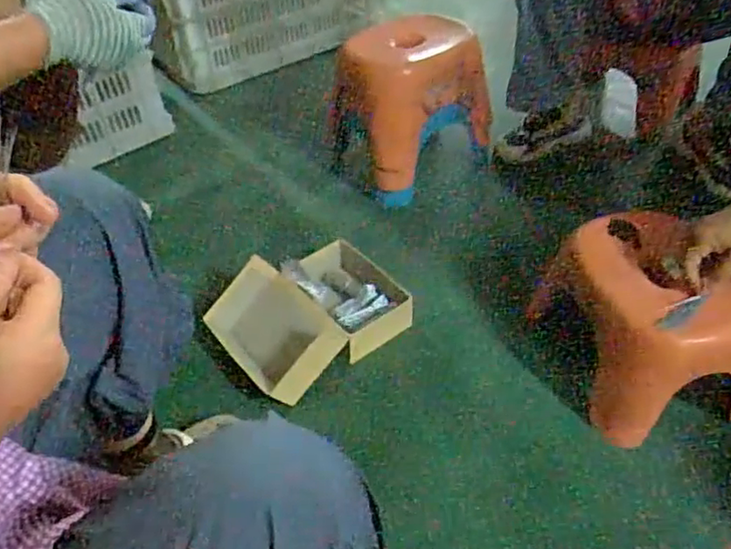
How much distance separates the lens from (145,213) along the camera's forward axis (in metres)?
1.243

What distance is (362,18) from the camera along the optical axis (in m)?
1.814

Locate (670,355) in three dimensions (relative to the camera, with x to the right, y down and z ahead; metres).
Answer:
(0.394, 0.105, 0.813)

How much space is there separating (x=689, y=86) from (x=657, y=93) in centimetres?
6.2

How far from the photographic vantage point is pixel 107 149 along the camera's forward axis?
4.507ft

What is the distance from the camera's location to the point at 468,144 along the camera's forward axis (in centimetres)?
132.2

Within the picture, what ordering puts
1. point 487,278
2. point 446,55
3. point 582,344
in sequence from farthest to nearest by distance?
point 446,55, point 487,278, point 582,344

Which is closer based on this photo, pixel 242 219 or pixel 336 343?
pixel 336 343

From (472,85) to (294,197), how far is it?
1.391ft

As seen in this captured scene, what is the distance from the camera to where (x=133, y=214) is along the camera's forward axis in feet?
4.062

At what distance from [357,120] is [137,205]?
1.540ft

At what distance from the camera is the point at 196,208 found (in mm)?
1274

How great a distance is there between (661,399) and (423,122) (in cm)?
66.9

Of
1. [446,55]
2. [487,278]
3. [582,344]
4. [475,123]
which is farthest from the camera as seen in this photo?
[475,123]

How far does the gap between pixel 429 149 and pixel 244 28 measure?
27.52 inches

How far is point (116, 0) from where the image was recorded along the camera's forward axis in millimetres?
726

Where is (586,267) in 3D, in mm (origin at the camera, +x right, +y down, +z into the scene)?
(319, -9, 911)

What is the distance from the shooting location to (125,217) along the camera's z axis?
1224 millimetres

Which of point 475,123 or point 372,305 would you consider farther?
point 475,123

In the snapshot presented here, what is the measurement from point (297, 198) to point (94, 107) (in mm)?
470

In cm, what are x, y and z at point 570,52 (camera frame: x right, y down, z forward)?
(40.9, -44.4, 125.5)

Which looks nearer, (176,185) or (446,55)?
(446,55)

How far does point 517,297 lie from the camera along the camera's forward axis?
3.297 ft
